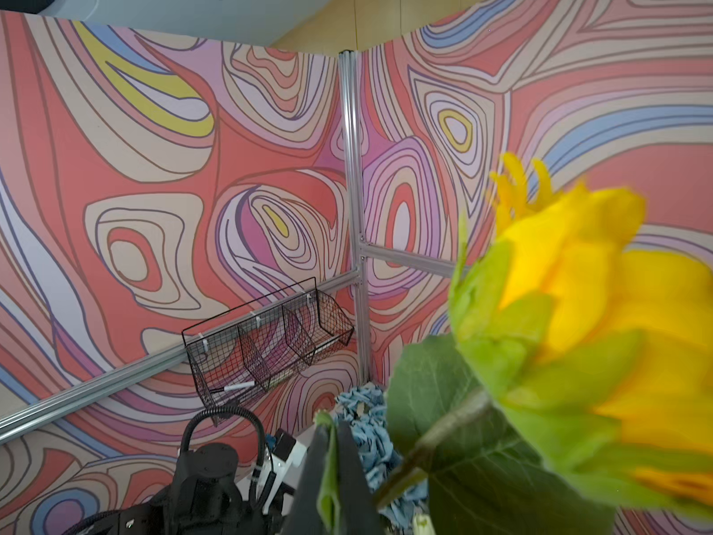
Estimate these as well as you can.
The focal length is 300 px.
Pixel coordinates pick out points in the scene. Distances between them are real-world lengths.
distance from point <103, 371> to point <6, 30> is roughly 20.4 in
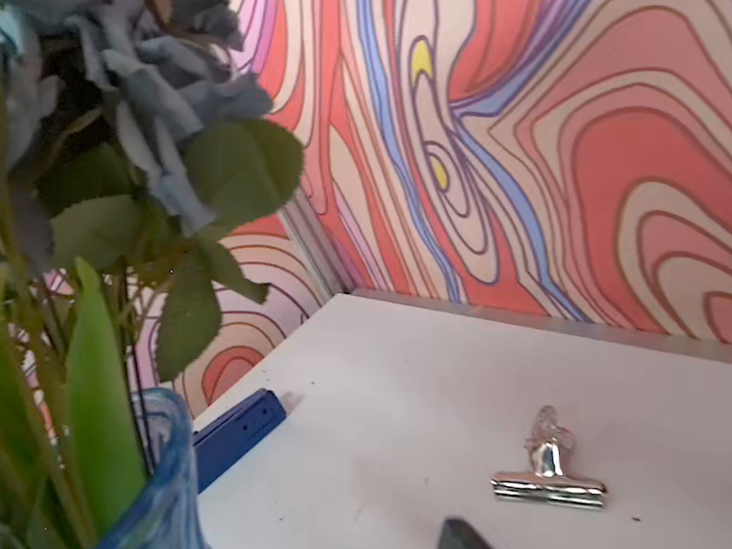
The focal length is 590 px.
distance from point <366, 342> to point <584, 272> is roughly 8.6 in
